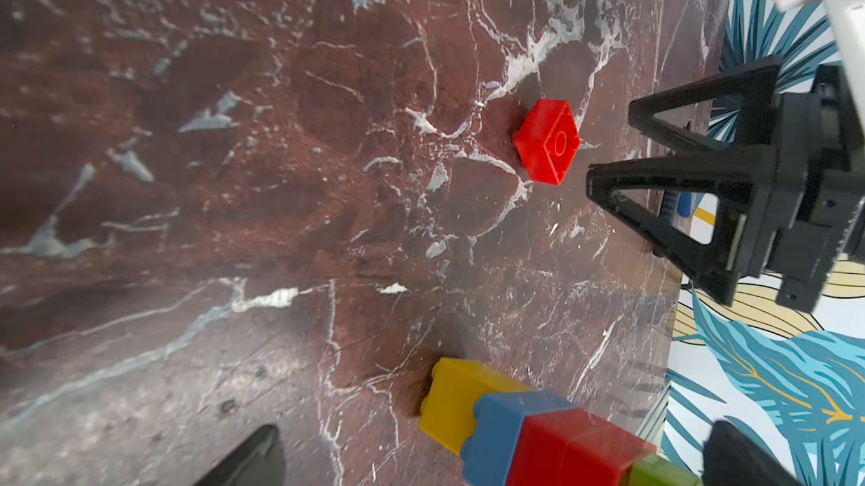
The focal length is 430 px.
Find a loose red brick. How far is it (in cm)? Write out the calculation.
Location: (548, 140)
Edges: (529, 176), (566, 101)
Apparent span = √((566 − 529)² + (176 − 101)²) = 84 px
True span ≈ 4.4 cm
Distance = focal length × true span / apparent span = 430 × 4.4 / 84 = 22.5 cm
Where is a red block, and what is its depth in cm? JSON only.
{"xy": [544, 465], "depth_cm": 15.6}
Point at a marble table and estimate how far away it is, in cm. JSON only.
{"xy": [216, 82], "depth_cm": 11.7}
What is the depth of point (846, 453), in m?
0.64
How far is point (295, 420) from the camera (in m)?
0.15
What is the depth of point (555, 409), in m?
0.18
